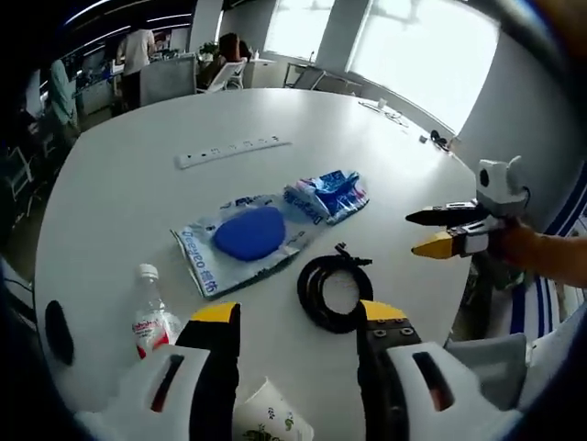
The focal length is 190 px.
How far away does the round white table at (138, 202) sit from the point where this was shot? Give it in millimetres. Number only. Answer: 258
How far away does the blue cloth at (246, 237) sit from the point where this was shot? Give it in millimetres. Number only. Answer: 262
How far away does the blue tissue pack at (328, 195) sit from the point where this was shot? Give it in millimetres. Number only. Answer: 340
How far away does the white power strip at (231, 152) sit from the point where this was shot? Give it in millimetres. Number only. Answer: 405
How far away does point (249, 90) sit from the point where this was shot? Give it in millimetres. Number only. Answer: 806
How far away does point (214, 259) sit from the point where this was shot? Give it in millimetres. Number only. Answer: 234
